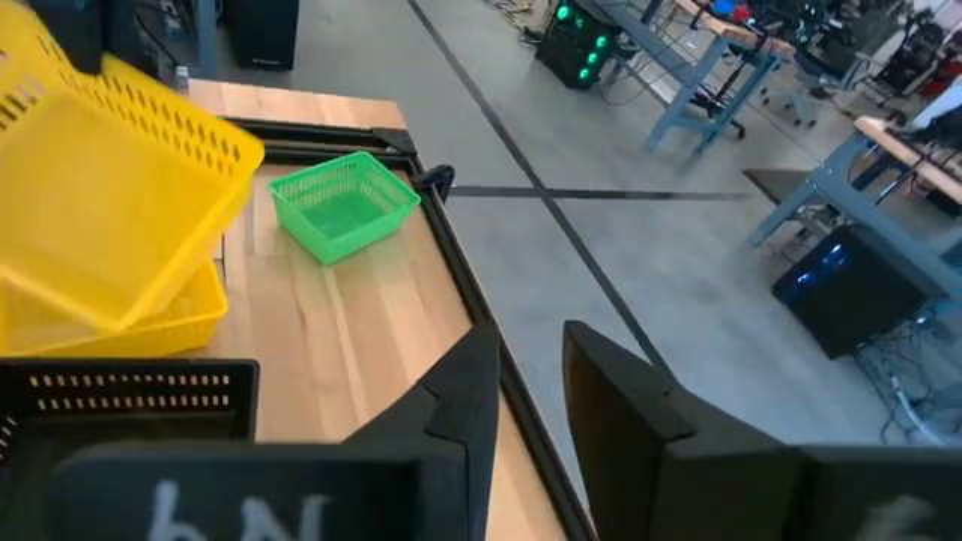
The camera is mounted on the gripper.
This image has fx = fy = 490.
<question>Is the yellow basket @ 128,167 positioned less than 57 centimeters from the arm's fingertips? Answer yes or no.</question>
<answer>yes</answer>
<question>what depth is the black basket @ 78,404 at</question>
<answer>around 32.7 centimeters</answer>
<question>Sideways move to line up with the black basket @ 78,404, please.</question>
<answer>left: 28.5 centimeters</answer>
<question>Up or down relative to the camera picture to get the arm pointing at the black basket @ 78,404?</question>
<answer>down</answer>
